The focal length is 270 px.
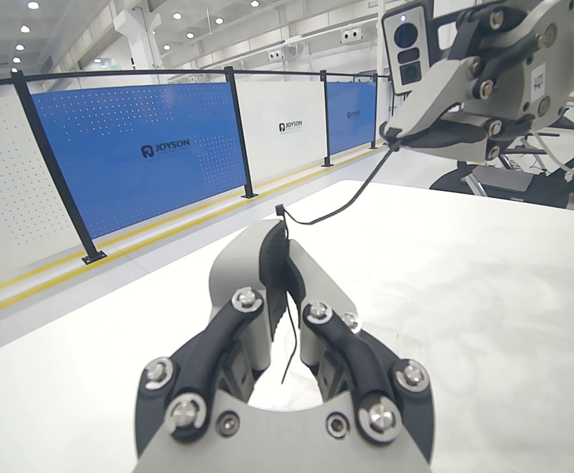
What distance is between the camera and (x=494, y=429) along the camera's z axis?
183 mm

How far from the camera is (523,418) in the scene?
0.185 m

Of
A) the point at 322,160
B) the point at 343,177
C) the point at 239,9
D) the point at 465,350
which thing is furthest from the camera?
the point at 239,9

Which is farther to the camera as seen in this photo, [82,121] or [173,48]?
[173,48]

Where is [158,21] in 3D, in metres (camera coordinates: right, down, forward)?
(-2.291, -3.833, 4.455)

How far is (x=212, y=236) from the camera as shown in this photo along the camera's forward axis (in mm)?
1997

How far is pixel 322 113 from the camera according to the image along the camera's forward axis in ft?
10.517

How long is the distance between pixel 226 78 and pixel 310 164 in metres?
1.532

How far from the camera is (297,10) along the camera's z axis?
15.481 feet

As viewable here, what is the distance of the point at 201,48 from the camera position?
17.198 feet

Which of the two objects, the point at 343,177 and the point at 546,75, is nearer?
the point at 546,75

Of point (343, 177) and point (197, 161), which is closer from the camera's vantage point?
point (197, 161)

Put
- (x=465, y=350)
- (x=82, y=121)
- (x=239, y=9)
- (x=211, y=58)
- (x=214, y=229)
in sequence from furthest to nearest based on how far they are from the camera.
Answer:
(x=211, y=58), (x=239, y=9), (x=214, y=229), (x=82, y=121), (x=465, y=350)

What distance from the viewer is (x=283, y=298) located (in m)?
0.122

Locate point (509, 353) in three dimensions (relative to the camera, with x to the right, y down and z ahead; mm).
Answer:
(209, 110, 237)

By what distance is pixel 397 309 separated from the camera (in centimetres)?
30.3

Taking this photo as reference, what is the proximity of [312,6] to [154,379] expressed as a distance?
20.313 feet

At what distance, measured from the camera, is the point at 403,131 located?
5.48 inches

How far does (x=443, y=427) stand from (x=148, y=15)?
6386 mm

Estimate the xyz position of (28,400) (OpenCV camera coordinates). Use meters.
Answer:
(-0.258, 0.164, 0.233)

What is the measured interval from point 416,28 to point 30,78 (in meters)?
1.929

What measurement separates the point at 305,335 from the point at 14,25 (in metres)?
6.677

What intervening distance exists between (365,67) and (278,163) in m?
3.298
